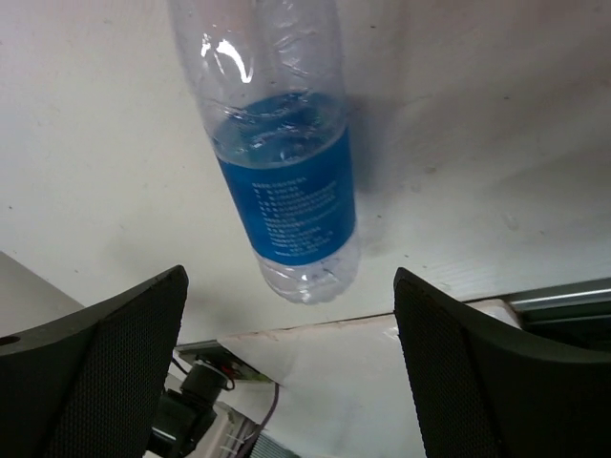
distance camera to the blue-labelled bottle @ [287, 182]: 16 cm
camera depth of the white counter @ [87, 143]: 31 cm
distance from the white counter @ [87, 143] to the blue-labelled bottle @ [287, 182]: 23 cm
